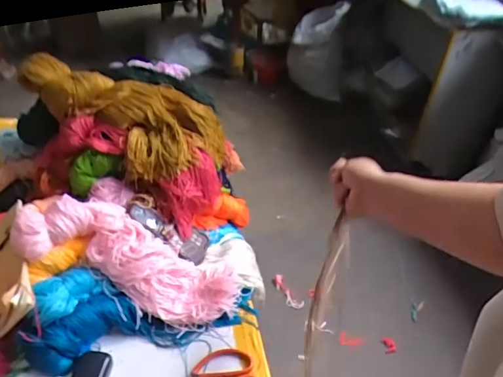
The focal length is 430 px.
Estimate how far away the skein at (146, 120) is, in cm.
80.0
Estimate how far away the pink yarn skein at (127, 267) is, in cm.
72.3
